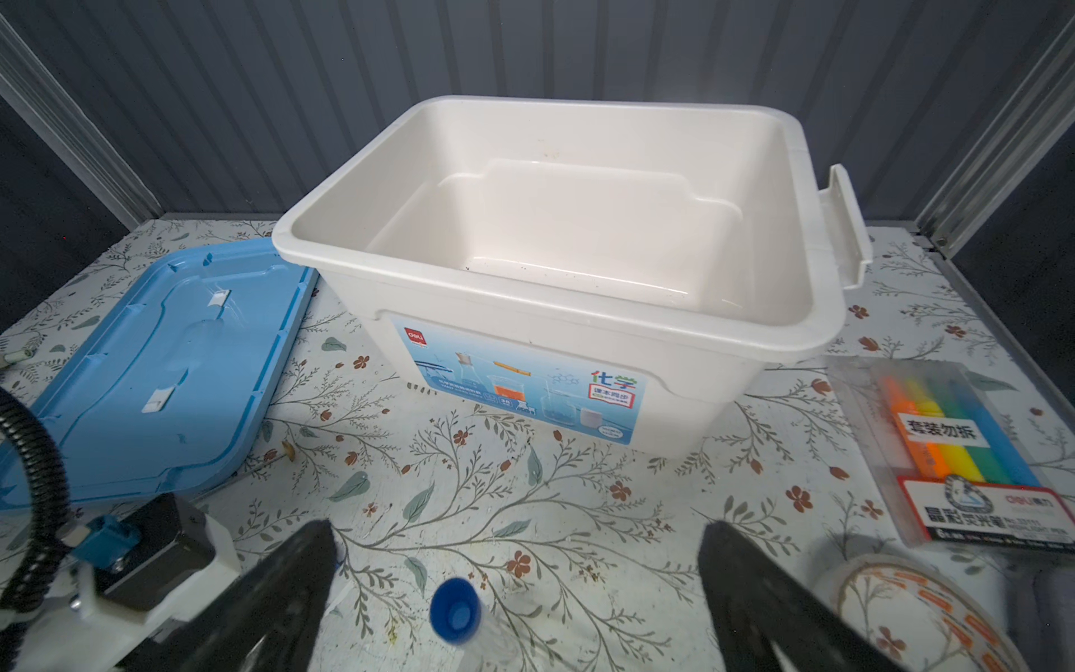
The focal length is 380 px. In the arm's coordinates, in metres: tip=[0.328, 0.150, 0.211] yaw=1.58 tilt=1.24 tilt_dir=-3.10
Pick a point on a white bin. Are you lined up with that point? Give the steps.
White bin: at (591, 257)
Going straight down, the gripper lands at: (541, 646)
Gap right in the image ≈ 0.075 m
Gap up in the image ≈ 0.314 m
Image right, in the arm's axes = (cos(yaw), sin(yaw)) = (cos(1.58), sin(1.58)) = (-0.009, 1.000)
Image up, in the arm's axes = (-sin(yaw), cos(yaw)) = (-1.000, -0.009)
Move = gap right × image right + gap up × image up = 0.075 × (-0.009, 1.000) + 0.314 × (-1.000, -0.009) = (-0.315, 0.072) m
Target = tip + move = (0.328, 0.150) + (-0.315, 0.072) = (0.013, 0.222) m
Length of the move = √((-0.315)² + 0.072²) = 0.323 m
Lined up (within 0.02 m)? 0.323 ≥ 0.02, so no
